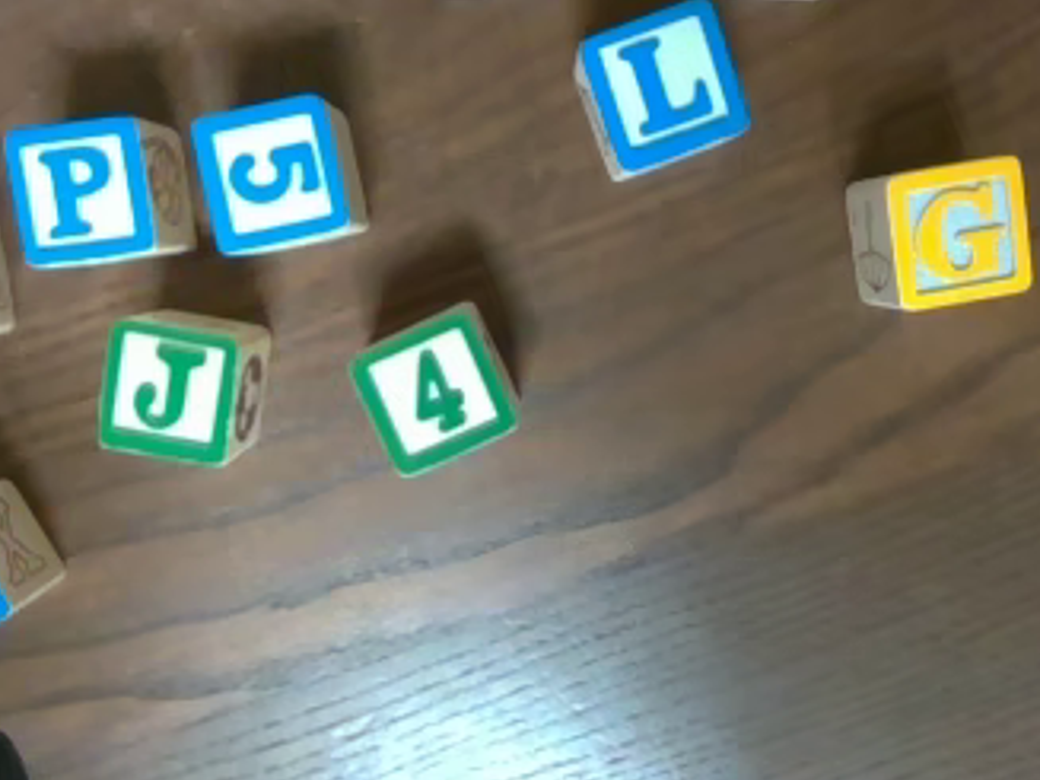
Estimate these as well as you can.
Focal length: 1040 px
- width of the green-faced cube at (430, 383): 3.2 cm
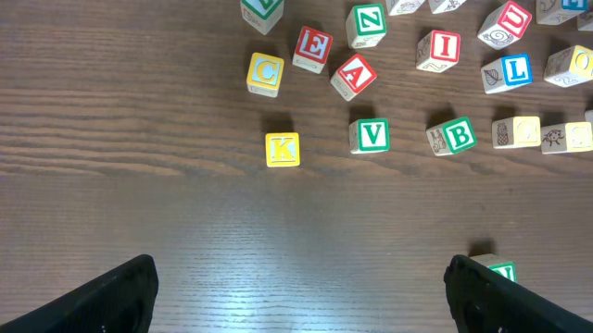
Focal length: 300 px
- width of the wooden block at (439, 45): 4.0 cm
